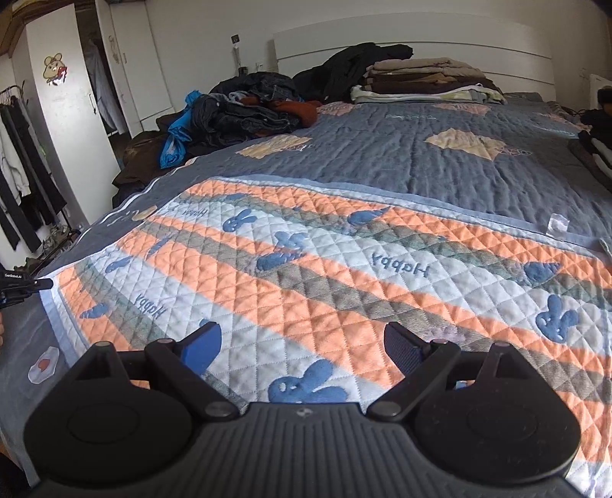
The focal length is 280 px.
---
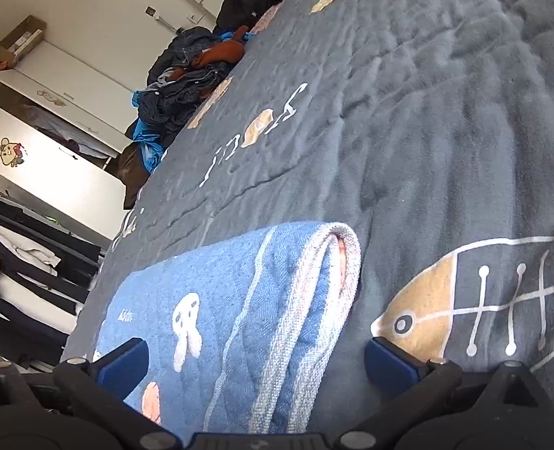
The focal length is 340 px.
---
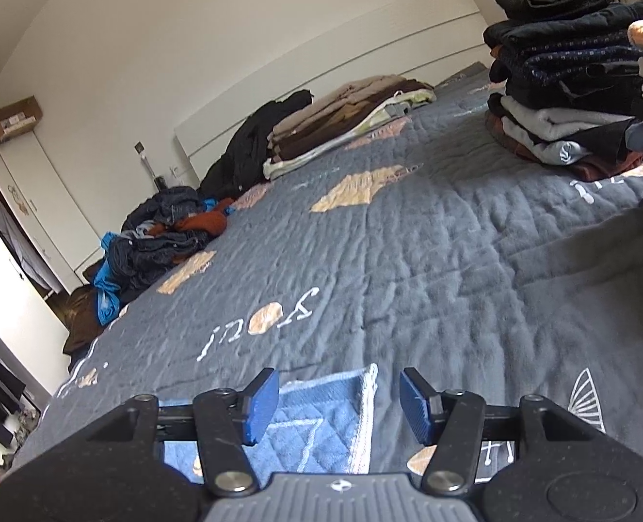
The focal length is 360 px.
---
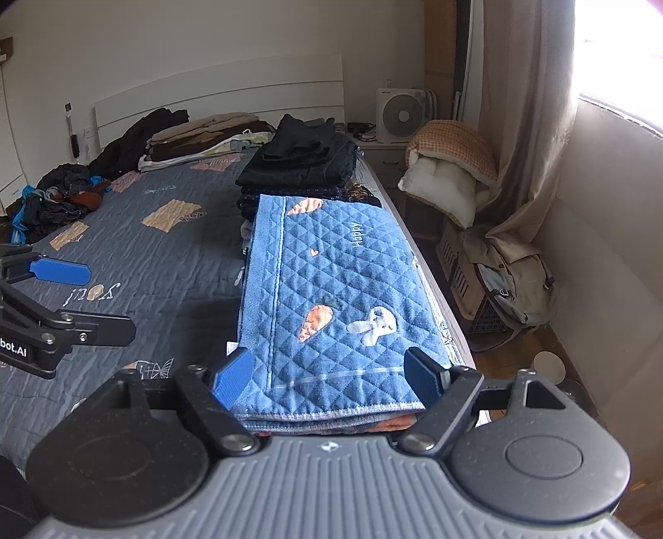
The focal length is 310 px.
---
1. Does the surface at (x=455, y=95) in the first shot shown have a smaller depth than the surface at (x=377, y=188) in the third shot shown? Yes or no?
No
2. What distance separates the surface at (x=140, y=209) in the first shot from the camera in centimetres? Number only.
60.8
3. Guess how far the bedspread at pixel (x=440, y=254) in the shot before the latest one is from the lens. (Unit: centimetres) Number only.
40.4
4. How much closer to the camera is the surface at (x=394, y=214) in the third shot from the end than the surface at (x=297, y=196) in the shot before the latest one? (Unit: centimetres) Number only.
86.1
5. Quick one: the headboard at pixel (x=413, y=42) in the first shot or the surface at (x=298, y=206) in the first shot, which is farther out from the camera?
headboard at pixel (x=413, y=42) in the first shot
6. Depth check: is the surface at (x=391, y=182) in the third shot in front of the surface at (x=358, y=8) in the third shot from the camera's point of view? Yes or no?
Yes
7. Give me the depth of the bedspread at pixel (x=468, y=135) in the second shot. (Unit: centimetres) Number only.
14.3
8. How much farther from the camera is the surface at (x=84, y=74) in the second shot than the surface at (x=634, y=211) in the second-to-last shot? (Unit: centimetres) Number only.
200.9
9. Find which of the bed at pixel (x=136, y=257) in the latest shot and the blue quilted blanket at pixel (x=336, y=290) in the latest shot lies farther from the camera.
bed
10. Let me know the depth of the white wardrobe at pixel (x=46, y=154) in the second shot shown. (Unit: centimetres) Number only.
191.6
